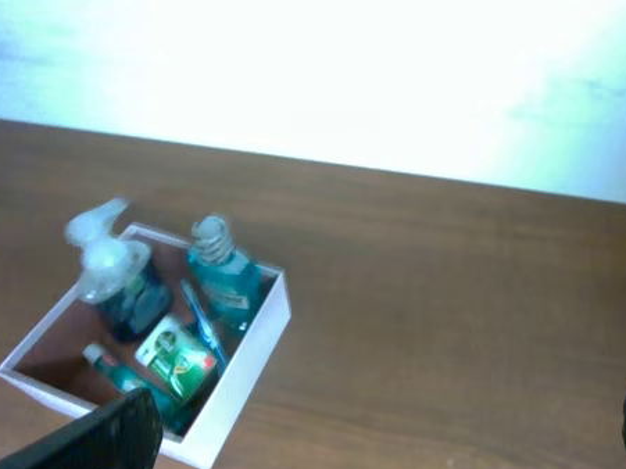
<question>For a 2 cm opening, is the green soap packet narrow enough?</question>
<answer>No.</answer>
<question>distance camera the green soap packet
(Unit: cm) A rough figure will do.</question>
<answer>48</answer>
